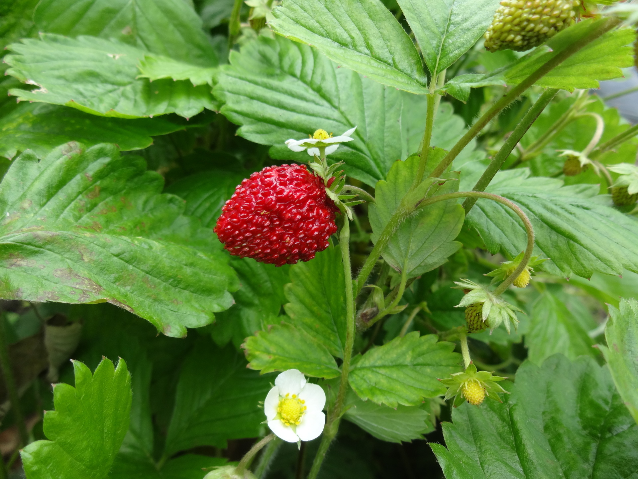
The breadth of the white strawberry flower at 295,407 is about 1.3 centimetres.
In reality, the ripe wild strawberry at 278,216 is 1.7 centimetres wide.
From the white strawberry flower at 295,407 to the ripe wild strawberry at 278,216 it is 3.5 centimetres.
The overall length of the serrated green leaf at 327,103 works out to 5.8 centimetres.
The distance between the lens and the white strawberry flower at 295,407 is 10.7 centimetres.
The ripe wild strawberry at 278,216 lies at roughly 10.2 centimetres from the camera.
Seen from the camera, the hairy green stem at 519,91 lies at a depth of 9.2 centimetres.
